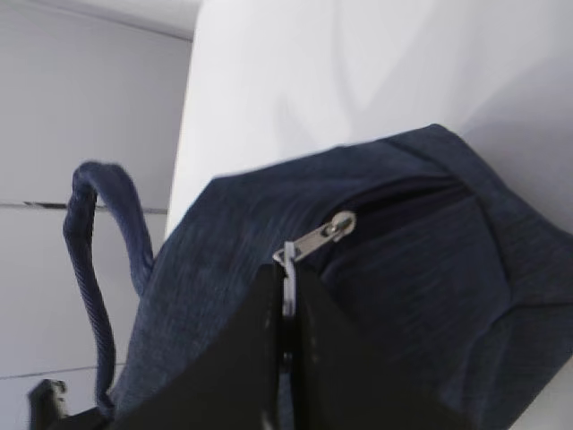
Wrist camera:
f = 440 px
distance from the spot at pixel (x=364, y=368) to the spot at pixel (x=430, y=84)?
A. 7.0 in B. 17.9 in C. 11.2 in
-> C
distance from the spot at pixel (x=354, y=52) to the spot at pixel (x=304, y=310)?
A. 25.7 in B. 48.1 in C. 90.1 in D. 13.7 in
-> D
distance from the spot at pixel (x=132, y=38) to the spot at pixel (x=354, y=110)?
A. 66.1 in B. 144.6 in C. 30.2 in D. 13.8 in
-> C
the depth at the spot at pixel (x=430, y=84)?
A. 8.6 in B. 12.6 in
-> B
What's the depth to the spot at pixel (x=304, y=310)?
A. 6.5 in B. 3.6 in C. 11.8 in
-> B
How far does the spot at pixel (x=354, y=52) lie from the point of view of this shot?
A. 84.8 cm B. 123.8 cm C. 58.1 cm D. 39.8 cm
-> D
